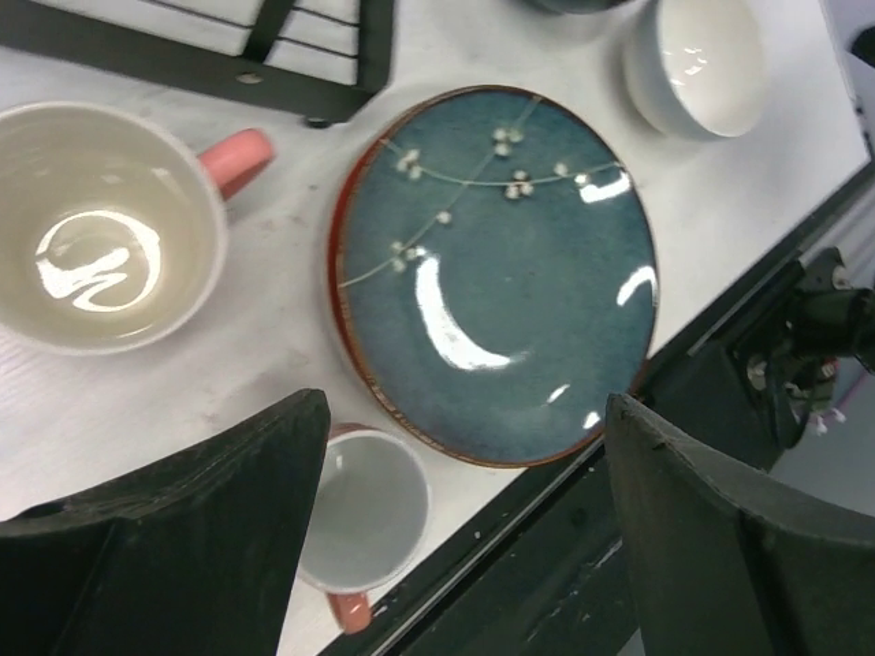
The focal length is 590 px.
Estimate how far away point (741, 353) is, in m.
0.516
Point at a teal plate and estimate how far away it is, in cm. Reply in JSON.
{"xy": [494, 263], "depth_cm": 34.6}
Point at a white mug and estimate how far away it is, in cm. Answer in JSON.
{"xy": [79, 222], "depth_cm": 27.1}
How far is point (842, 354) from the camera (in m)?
0.513
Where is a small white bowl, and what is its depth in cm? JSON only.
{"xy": [695, 55], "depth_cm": 45.5}
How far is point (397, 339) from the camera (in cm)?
30.6
